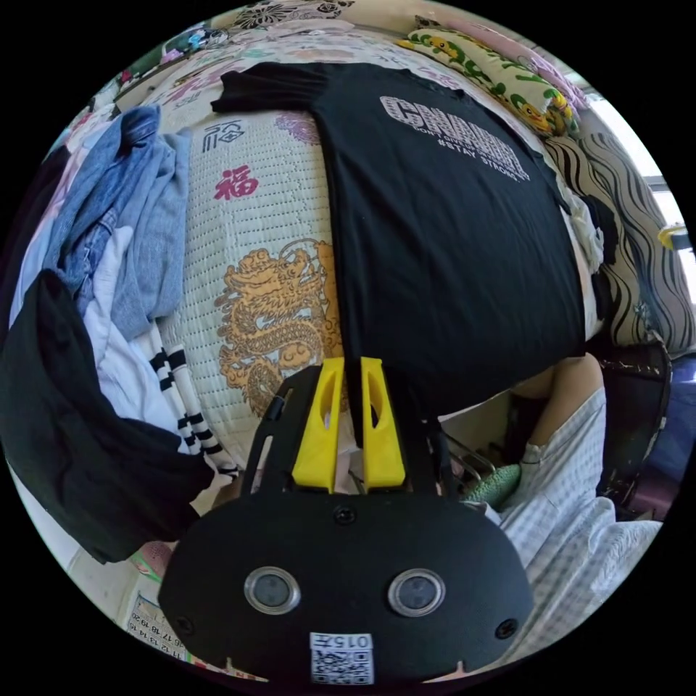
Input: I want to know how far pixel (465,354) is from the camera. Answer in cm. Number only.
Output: 42.5
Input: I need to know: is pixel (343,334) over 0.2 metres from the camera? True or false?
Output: True
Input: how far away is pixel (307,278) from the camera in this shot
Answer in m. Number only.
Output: 0.354
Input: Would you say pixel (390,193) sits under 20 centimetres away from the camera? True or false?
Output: False
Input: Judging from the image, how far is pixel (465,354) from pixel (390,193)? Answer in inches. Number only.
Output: 15.4
